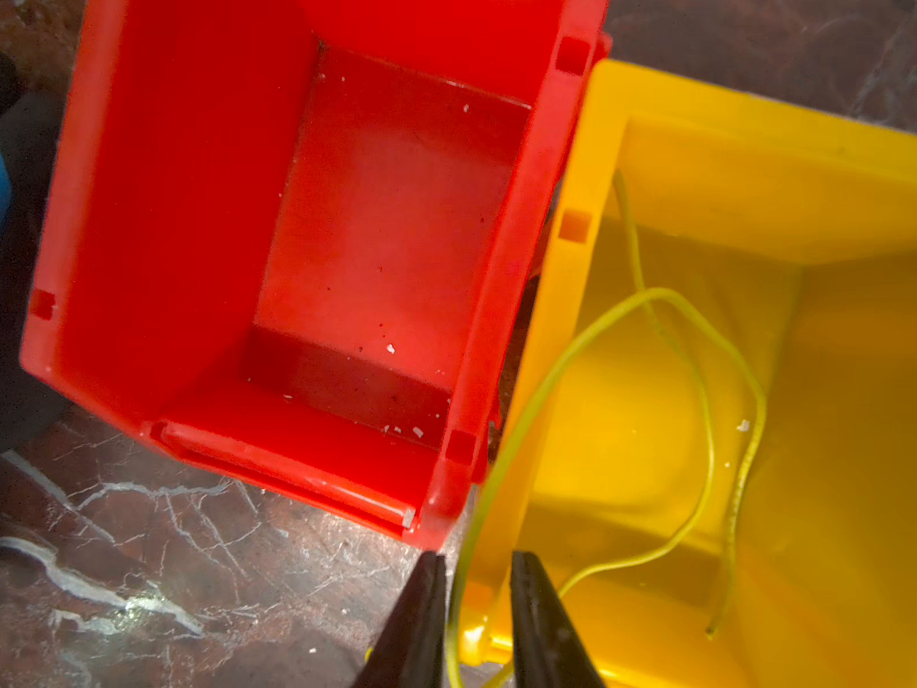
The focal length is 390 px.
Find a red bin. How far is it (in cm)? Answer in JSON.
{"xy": [311, 156], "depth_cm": 16.8}
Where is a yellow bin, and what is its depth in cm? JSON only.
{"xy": [846, 239], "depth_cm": 12.1}
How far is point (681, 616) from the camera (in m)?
0.164
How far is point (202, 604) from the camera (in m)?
0.190
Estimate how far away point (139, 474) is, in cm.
18.7
